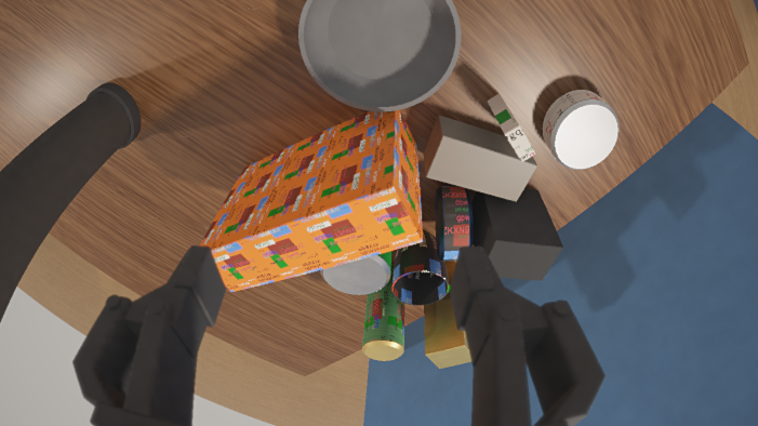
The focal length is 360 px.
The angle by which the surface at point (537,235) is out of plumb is 0°.
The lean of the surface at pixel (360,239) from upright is 90°.
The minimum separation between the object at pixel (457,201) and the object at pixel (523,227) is 0.7 cm.
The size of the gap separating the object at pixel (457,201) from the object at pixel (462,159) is 0.9 cm.
